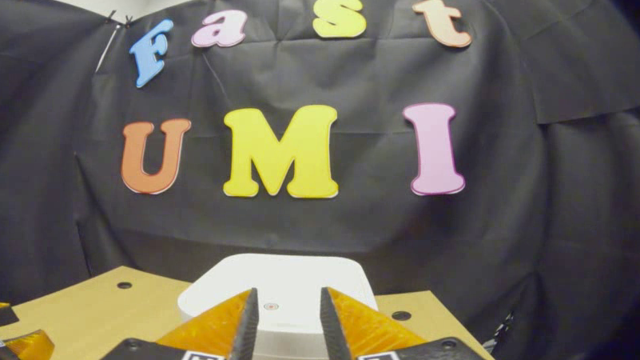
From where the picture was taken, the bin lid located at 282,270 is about 33cm away.
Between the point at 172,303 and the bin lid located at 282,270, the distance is 52cm.
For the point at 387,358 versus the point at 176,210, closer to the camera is the point at 387,358.
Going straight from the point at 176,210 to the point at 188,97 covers 46cm.
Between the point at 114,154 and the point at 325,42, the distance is 95cm.
